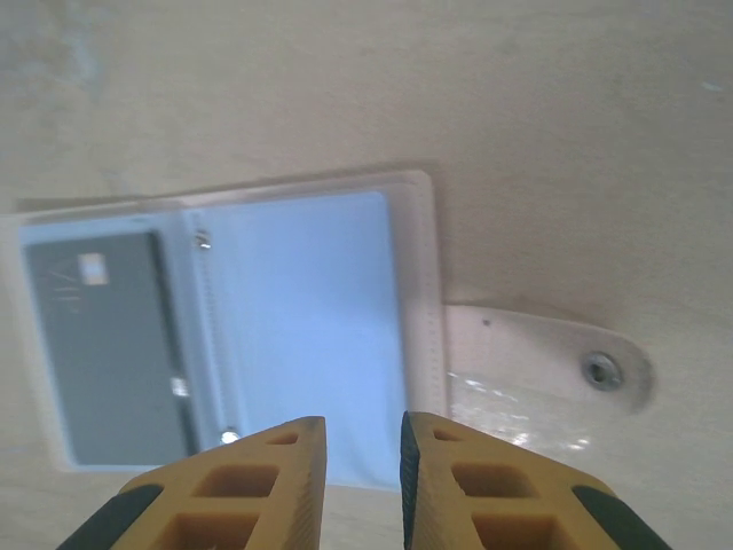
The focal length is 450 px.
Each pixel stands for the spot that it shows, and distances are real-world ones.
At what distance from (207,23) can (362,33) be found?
51mm

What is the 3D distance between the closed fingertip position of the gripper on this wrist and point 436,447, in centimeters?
2.2

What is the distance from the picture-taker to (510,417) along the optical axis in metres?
0.14

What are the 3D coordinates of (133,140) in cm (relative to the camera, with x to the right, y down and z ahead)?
(-8.0, -4.6, 15.6)

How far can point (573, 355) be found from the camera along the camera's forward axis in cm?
13.6

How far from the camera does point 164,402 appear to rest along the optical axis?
0.556 feet

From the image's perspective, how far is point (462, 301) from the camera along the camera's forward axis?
141mm

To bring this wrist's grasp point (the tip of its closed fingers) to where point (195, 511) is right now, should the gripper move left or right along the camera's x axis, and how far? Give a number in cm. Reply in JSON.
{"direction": "left", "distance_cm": 2.3}

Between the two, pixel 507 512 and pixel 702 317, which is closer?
pixel 507 512

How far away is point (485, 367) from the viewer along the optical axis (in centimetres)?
14.3

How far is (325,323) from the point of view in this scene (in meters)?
0.15

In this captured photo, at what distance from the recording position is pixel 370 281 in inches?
5.67

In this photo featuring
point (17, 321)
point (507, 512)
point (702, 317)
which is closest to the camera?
point (507, 512)

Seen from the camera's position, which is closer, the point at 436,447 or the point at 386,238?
the point at 436,447

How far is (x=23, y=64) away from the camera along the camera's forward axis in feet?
0.53

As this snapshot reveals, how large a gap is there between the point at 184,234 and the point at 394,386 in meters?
0.09

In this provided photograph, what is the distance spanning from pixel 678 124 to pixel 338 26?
99 mm

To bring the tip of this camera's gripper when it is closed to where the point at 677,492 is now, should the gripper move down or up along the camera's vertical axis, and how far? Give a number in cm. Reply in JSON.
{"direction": "down", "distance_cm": 3.3}

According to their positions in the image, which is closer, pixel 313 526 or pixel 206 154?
pixel 313 526

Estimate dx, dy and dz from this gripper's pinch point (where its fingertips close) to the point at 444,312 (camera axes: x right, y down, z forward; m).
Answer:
(0.025, -0.021, 0.049)

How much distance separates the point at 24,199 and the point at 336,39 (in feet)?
0.44

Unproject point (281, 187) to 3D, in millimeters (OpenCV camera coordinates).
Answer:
(-27, -28, 147)

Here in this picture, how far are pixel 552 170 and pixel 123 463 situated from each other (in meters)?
0.19

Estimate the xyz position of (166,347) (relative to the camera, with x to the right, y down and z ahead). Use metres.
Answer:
(-0.071, 0.027, 0.163)

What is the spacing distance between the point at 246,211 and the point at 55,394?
114mm

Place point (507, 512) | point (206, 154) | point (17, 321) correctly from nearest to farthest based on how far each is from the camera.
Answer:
point (507, 512), point (206, 154), point (17, 321)

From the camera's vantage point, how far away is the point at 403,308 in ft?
0.48
